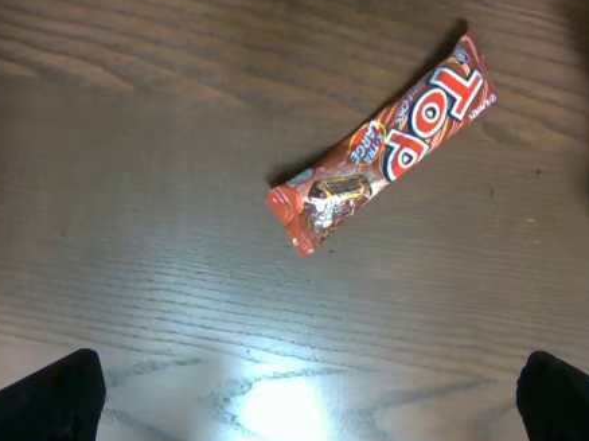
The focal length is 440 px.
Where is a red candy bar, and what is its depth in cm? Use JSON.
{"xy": [324, 194], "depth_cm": 28.2}
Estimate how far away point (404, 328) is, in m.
0.327
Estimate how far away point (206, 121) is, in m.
0.292
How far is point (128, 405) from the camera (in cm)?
31.5
